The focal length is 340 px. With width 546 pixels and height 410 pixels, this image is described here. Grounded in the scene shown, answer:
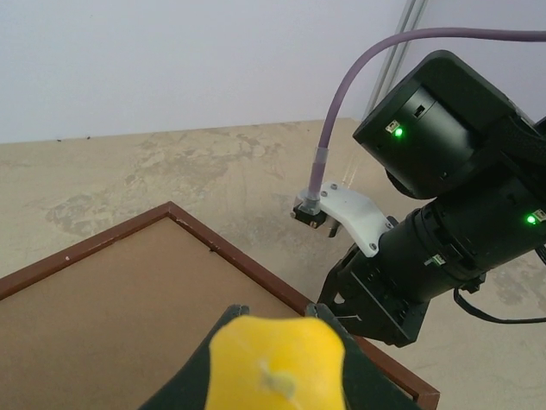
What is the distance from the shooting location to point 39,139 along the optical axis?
0.47 metres

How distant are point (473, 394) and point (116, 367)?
305mm

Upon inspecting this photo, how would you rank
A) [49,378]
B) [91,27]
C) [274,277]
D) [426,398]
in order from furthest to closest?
[91,27] → [274,277] → [426,398] → [49,378]

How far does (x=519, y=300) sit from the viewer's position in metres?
0.41

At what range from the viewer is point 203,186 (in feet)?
1.53

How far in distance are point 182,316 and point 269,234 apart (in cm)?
15.5

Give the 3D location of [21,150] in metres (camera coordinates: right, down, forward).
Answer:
(-0.336, -0.073, 0.446)

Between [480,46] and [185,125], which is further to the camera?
[480,46]

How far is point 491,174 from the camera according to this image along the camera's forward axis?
0.19 meters

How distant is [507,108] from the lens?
0.557 ft

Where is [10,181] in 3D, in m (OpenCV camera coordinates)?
(-0.310, -0.028, 0.394)

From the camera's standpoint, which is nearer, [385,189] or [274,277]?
[274,277]

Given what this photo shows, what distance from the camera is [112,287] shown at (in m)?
0.30

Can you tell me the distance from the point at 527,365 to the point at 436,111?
314mm

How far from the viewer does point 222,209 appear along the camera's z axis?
1.433 feet

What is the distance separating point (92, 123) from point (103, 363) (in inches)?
14.77

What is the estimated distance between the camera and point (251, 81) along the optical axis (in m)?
0.61

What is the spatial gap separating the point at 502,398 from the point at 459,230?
21.2 cm

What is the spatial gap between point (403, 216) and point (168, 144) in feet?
1.26

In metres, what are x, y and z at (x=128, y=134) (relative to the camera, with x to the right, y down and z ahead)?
(-0.231, -0.114, 0.540)

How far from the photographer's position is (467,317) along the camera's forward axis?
0.37 metres

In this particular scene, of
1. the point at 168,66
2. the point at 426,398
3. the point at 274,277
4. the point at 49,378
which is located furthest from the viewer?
the point at 168,66
